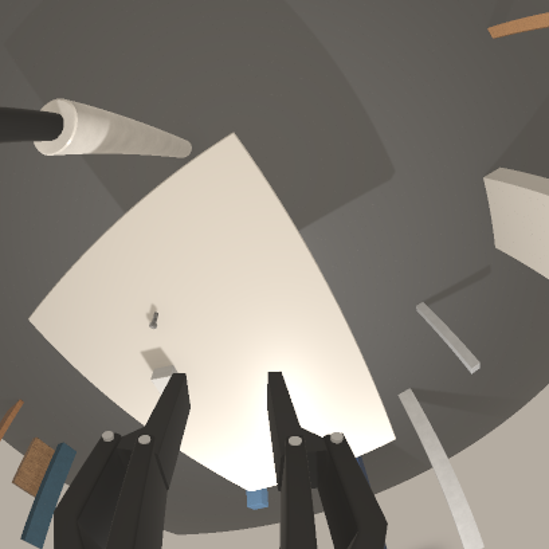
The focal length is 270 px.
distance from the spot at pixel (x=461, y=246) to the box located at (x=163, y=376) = 6.0 ft.
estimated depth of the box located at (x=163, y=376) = 1.4 ft.
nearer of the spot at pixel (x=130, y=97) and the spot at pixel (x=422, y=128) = The spot at pixel (x=130, y=97).
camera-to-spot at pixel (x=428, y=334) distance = 5.7 ft.
